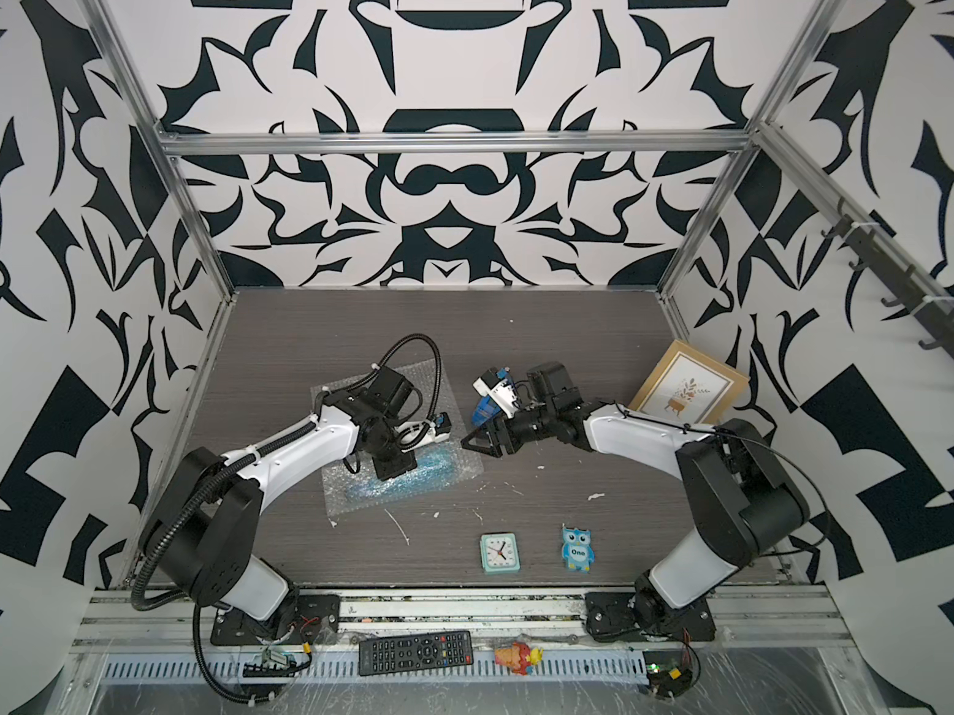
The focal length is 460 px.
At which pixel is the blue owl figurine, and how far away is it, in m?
(577, 551), 0.812 m
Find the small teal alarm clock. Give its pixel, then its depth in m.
(499, 549), 0.807 m
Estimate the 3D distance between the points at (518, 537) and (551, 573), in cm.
7.9
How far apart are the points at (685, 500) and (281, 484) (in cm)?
44.2
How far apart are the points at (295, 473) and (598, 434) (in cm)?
40.8
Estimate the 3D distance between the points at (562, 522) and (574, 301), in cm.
60.4
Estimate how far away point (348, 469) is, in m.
0.729
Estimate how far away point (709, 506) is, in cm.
48.1
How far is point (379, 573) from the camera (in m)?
0.806
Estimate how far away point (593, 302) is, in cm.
124.5
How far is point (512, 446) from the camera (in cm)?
78.0
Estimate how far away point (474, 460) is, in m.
0.866
